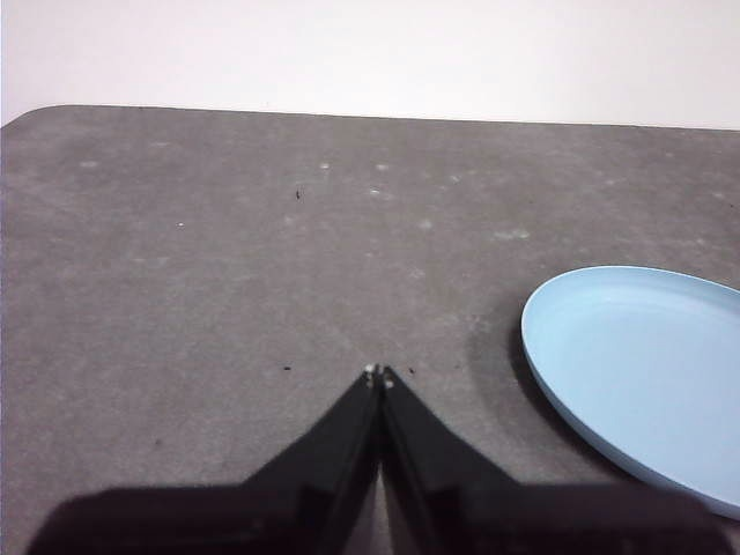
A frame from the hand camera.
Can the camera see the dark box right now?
no
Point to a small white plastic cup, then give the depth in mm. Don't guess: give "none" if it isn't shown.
none
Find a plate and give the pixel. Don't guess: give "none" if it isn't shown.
[648, 370]
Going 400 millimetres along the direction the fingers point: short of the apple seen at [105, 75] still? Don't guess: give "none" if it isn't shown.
none
